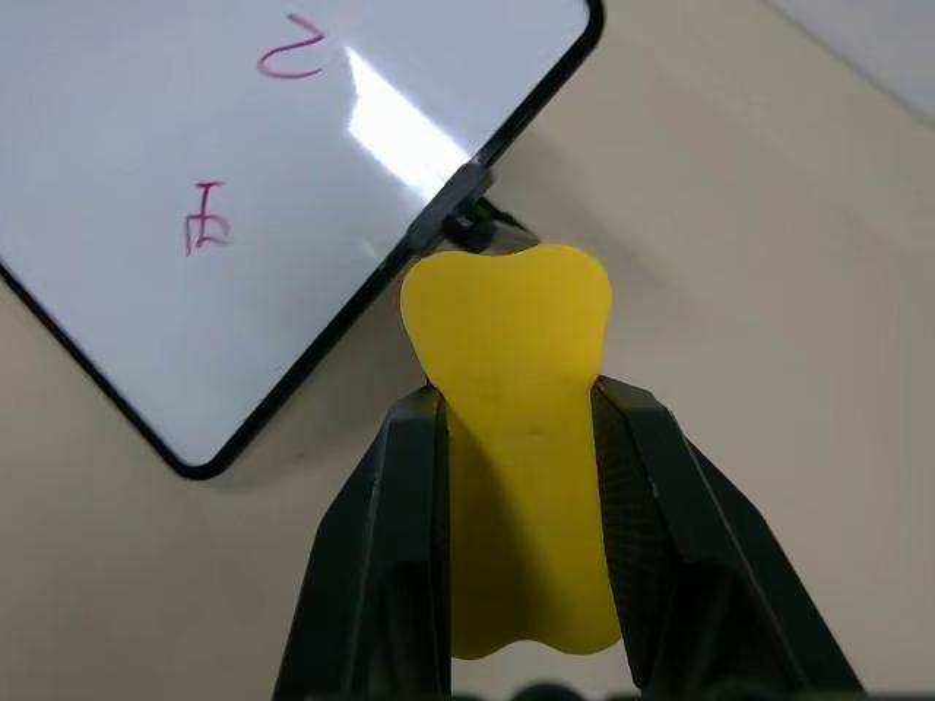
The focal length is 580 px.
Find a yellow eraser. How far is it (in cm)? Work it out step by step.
Location: (513, 408)
Endpoints: (503, 255), (522, 640)
Span in pixels = √((522 - 503)² + (640 - 255)²) = 385 px
Physical span ≈ 6.2 cm
Distance = focal length × physical span / span in pixels = 580 × 6.2 / 385 = 9.3 cm
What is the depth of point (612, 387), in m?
0.091
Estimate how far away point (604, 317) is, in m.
0.096
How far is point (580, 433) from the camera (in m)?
0.094
